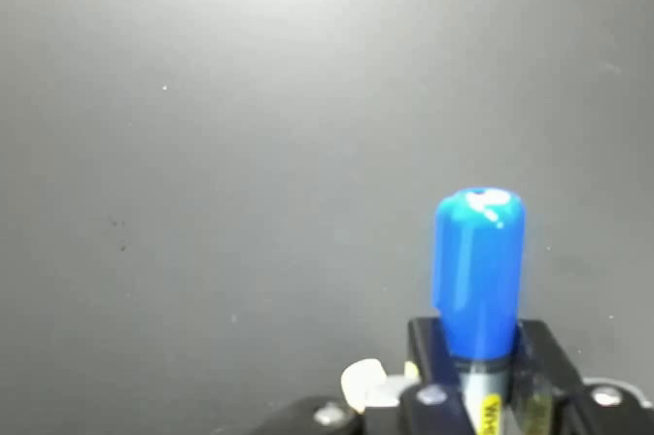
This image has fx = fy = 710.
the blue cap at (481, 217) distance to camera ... 155 mm
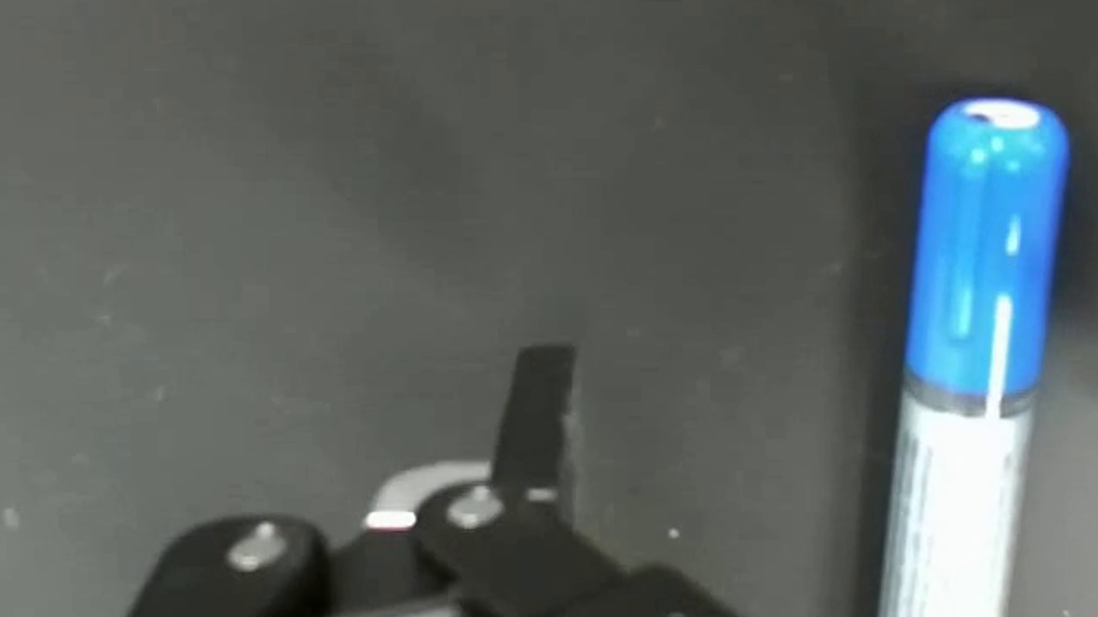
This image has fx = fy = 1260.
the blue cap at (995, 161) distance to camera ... 158 mm
